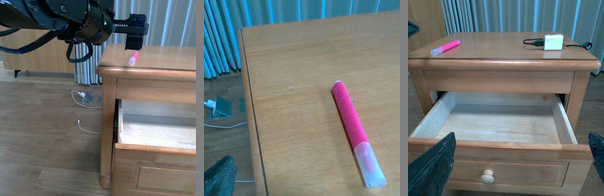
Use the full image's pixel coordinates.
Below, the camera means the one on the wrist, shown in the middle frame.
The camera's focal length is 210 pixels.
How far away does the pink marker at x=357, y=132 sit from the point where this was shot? Depth: 19.7 centimeters.
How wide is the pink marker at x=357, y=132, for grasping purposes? Probably around 1.6 centimeters.
